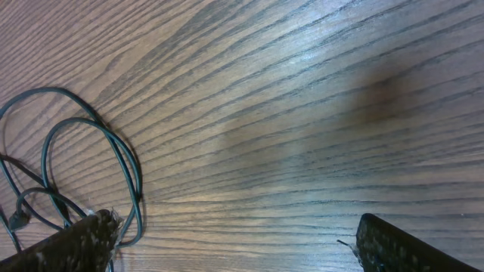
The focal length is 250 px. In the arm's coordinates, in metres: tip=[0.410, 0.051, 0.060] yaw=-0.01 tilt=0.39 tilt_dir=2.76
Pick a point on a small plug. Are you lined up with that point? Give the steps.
Small plug: pixel (19, 218)
Spot straight below the gripper: (278, 161)
Gap right in the picture ≈ -0.321 m
Gap up in the picture ≈ -0.128 m
Picture right, in the arm's axes = (cos(yaw), sin(yaw)) = (cos(-0.01), sin(-0.01)) = (1.000, -0.010)
Picture up, in the arm's axes = (-sin(yaw), cos(yaw)) = (0.010, 1.000)
Move = gap right * picture right + gap up * picture up = -0.321 * (1.000, -0.010) + (-0.128) * (0.010, 1.000) = (-0.322, -0.125) m
New position = tip + move = (0.410, 0.051) + (-0.322, -0.125) = (0.088, -0.074) m
Length of the move = sqrt((-0.322)^2 + (-0.125)^2) = 0.345 m
Lined up (within 0.02 m)? 0.345 >= 0.02, so no
